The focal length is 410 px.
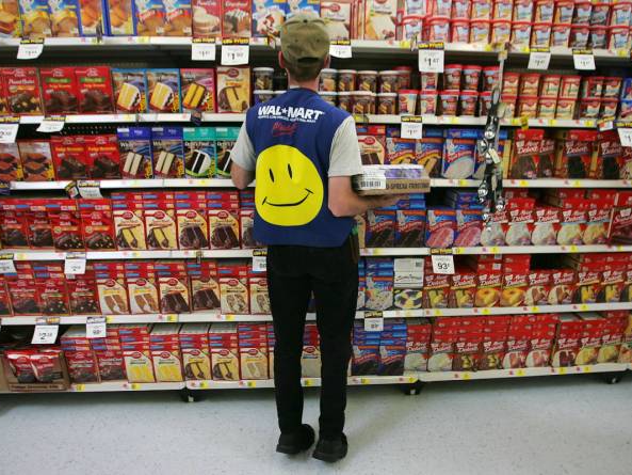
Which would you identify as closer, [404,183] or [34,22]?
[404,183]

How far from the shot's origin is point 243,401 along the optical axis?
2524 millimetres

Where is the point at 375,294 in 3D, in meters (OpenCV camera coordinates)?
(0.35, 0.33, 2.38)

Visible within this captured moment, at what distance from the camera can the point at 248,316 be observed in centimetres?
238

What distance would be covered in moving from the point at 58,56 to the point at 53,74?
45 cm

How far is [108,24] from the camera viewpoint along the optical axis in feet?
6.74

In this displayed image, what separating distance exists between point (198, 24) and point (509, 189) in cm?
193

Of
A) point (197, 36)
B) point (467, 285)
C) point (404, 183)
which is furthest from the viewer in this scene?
point (467, 285)

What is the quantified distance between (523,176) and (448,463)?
1589mm

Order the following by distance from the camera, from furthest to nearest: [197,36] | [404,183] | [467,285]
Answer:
[467,285], [197,36], [404,183]

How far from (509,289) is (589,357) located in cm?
74

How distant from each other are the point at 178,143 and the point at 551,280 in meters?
2.32

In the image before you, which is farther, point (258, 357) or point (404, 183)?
point (258, 357)

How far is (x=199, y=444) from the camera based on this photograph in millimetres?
2175

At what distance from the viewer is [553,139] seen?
238 cm

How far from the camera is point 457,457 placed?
6.82 ft

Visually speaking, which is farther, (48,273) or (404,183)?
(48,273)

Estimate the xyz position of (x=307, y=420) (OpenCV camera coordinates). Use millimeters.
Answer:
(-48, 1043, 2345)

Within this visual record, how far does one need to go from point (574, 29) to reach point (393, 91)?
3.35ft

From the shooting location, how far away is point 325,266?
1.69 meters

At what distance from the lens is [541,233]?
2399 mm

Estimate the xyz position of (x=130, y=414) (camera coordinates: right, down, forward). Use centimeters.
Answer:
(-108, 104, 241)

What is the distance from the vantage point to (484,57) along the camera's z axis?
2.43m
